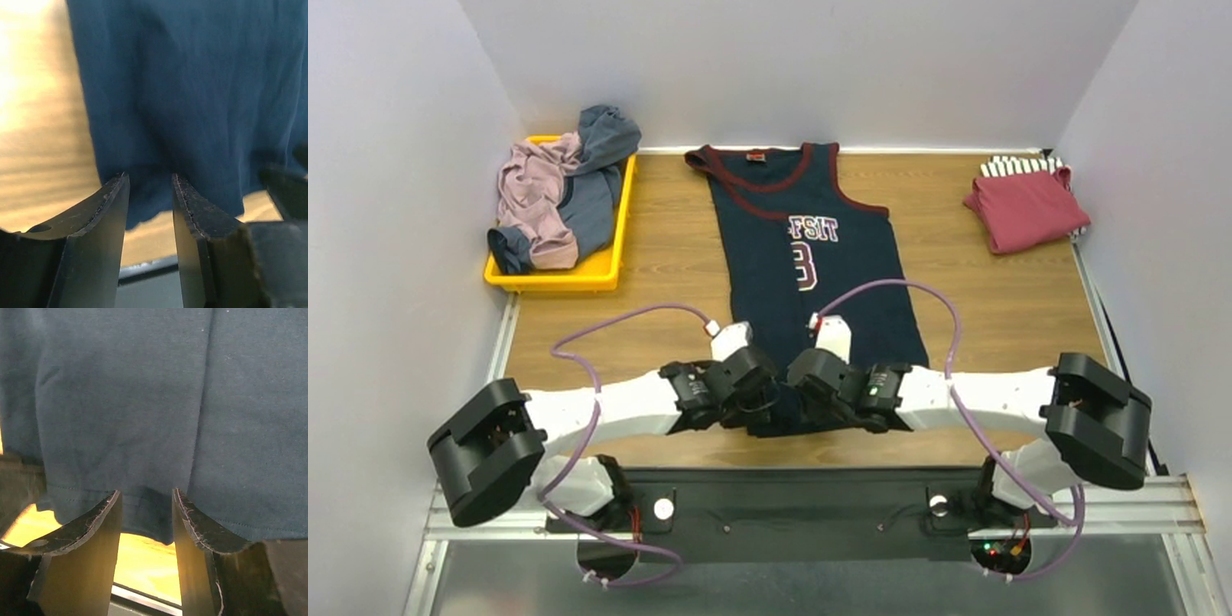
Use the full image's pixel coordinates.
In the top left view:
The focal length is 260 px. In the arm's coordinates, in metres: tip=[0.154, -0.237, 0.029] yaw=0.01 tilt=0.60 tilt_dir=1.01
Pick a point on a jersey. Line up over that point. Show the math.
Jersey: pixel (198, 87)
Going straight down, the gripper lands at: (140, 166)
Gap right in the picture: about 0.036 m
Gap up in the picture: about 0.048 m
Picture right, in the arm's axes = (cos(yaw), sin(yaw)) = (cos(0.01), sin(0.01)) = (1.000, 0.010)
Picture up, in the arm's axes = (-sin(yaw), cos(yaw)) = (-0.010, 1.000)
Move = gap right * picture right + gap up * picture up = 0.036 * (1.000, 0.010) + 0.048 * (-0.010, 1.000) = (0.036, 0.048) m
New position = tip + move = (0.154, -0.237) + (0.036, 0.048) = (0.190, -0.189) m
Length of the move = sqrt(0.036^2 + 0.048^2) = 0.060 m
Lined up already (within 0.02 m)? 0.060 >= 0.02, so no
